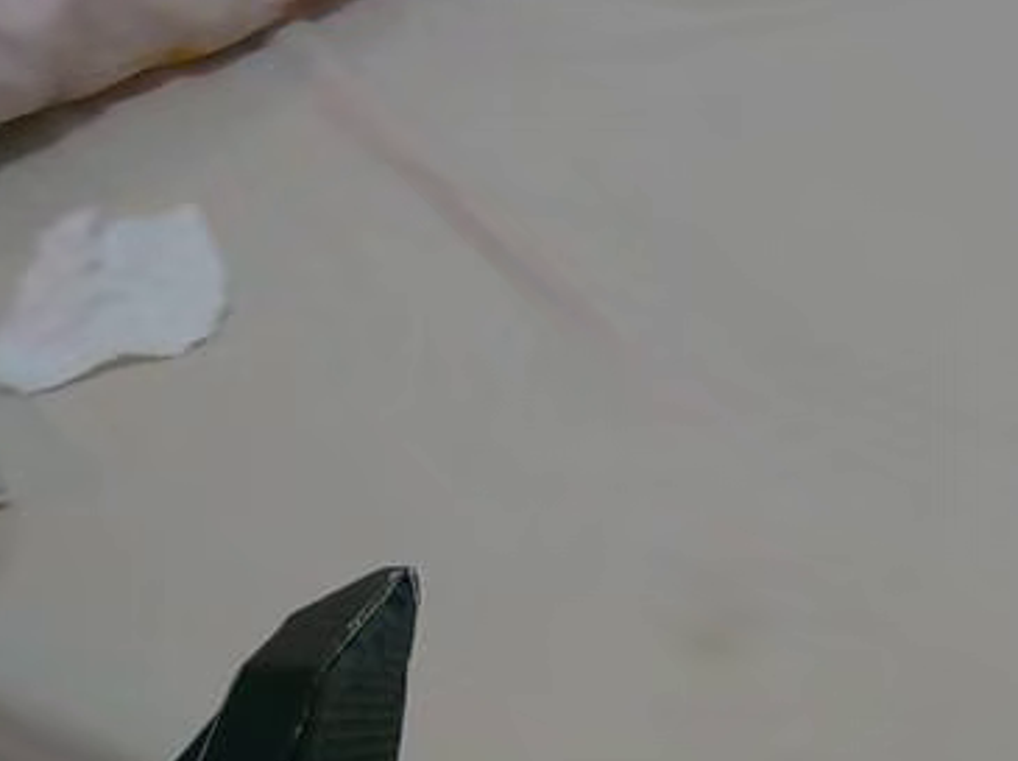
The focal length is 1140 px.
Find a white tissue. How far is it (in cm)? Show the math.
Location: (129, 288)
Endpoints: (9, 314), (219, 258)
Size in the image = √((219 - 9)² + (314 - 258)²) = 217 px
Real size ≈ 8.8 cm
Distance from the camera = focal length × real size / size in the image = 1140 × 8.8 / 217 = 46.2 cm
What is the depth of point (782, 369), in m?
0.471
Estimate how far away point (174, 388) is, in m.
0.464
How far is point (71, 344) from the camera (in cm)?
47.3
